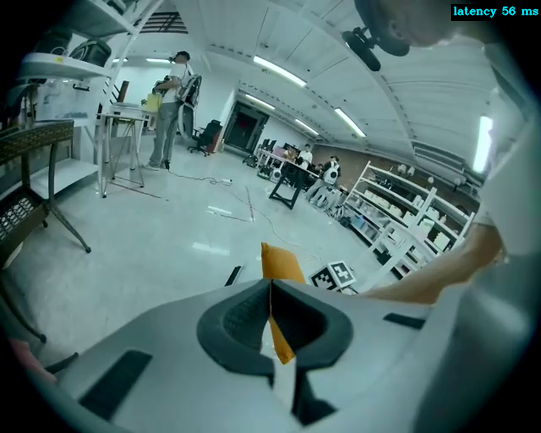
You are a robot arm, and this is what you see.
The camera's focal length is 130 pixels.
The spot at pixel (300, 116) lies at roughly 4.50m from the camera.
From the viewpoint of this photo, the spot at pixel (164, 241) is 0.70m away.
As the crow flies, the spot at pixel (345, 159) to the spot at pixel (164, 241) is 6.04m.
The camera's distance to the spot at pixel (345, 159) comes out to 4.60m.
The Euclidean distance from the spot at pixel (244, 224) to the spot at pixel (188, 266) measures 0.71m.
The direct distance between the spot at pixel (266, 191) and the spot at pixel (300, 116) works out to 4.35m.
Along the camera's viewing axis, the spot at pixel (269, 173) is 3.83m out.
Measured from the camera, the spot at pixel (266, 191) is 2.70m away.
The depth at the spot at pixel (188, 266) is 0.66m.
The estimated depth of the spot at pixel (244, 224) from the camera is 1.30m.
